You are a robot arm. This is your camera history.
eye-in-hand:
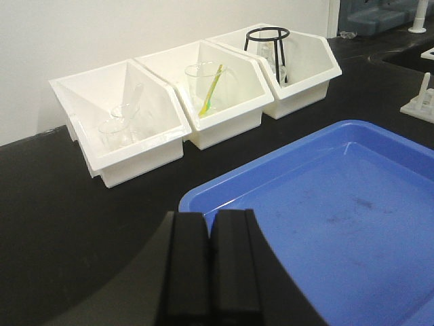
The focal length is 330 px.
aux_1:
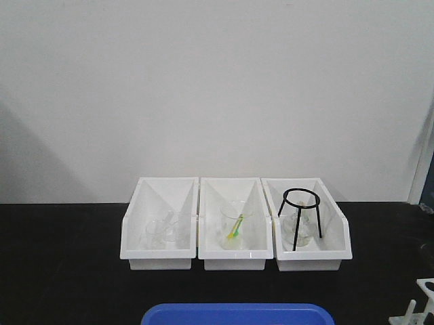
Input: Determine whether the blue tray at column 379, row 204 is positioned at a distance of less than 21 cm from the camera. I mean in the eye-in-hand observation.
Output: nope
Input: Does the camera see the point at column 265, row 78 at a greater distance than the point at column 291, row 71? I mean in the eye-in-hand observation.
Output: nope
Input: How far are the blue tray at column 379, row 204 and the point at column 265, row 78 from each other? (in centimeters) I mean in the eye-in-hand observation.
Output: About 27.6 cm apart.
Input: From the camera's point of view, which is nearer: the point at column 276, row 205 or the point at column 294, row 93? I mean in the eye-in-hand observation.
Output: The point at column 276, row 205, I think.
